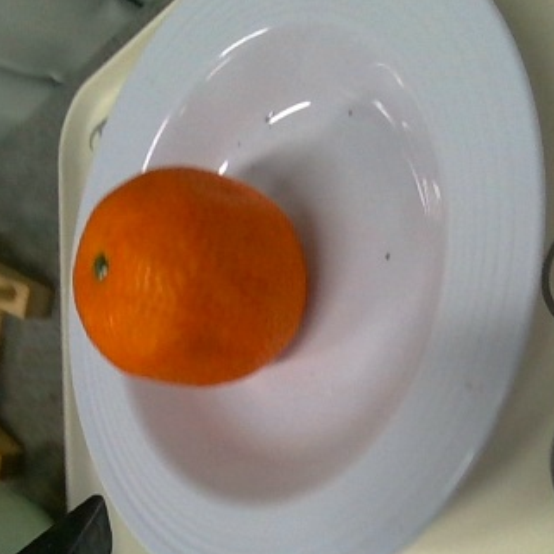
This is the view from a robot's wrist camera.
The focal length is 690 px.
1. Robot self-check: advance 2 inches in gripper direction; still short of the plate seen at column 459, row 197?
Yep
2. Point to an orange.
column 192, row 277
